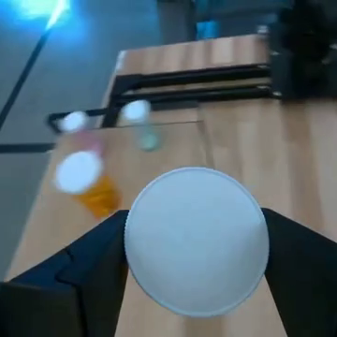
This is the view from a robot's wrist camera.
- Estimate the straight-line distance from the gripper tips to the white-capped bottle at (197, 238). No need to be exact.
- about 2 cm
